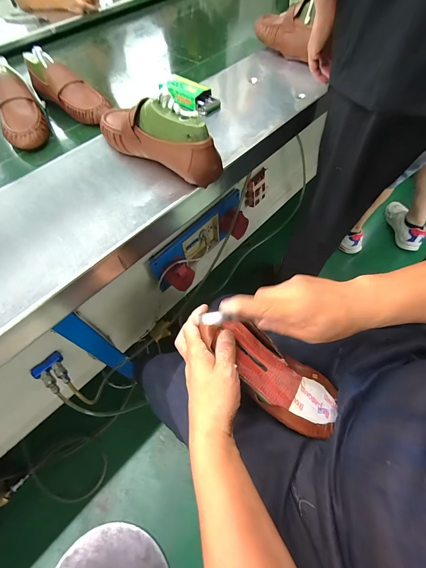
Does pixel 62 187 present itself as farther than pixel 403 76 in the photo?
Yes

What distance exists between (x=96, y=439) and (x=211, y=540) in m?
0.786

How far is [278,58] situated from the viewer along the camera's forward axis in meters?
0.640

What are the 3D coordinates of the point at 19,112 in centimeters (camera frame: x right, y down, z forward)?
(-41.3, -36.4, 55.7)

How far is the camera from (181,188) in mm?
413

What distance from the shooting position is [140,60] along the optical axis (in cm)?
116.4

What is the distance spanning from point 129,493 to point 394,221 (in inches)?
57.38

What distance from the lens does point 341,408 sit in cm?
33.9

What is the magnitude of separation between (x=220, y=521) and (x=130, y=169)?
47.9 centimetres

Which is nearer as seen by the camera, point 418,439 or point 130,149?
point 418,439

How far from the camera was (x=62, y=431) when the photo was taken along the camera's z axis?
0.798 meters

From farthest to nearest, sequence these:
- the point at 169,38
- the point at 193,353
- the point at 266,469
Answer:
the point at 169,38 > the point at 266,469 > the point at 193,353

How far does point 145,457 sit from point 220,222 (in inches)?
31.24

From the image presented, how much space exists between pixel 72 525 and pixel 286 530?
0.798 m

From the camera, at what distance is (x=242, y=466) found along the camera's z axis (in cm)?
26.6

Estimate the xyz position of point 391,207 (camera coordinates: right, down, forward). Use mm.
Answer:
(856, -369, 1254)

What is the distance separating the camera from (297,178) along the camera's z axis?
1.040 meters

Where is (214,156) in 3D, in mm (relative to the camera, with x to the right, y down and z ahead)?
(1, -183, 375)

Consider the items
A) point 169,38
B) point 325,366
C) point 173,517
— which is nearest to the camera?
point 325,366

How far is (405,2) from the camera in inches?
11.12

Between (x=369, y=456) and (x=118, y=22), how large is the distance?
4.958ft

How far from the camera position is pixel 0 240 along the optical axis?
0.372 meters

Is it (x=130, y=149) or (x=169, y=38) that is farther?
(x=169, y=38)
